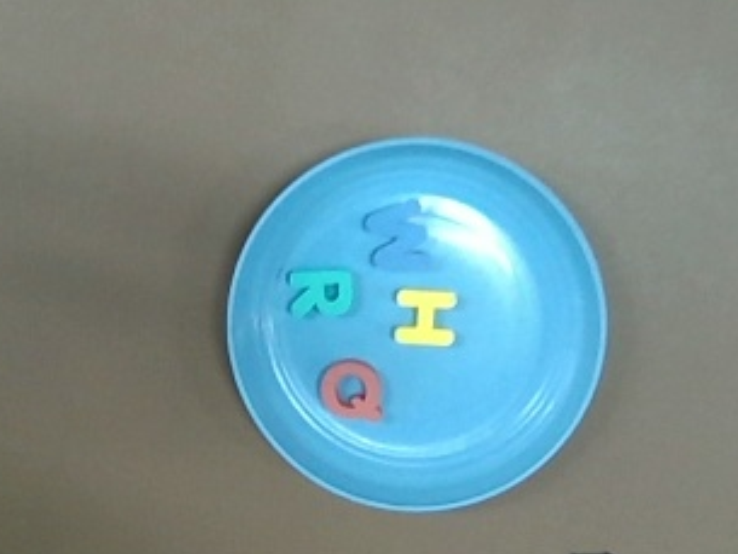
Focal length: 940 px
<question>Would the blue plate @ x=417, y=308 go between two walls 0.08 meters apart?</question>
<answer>no</answer>
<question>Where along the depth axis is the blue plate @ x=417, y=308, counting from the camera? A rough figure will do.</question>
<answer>0.50 meters</answer>
